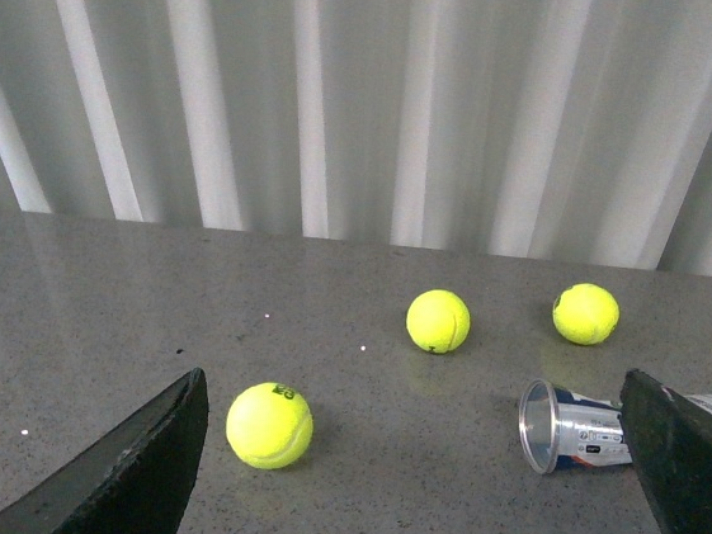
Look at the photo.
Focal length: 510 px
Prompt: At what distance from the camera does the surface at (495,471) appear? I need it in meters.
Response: 0.413 meters or so.

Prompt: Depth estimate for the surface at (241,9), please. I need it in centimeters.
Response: Maybe 63.5 centimeters.

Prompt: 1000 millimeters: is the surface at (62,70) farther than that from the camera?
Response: no

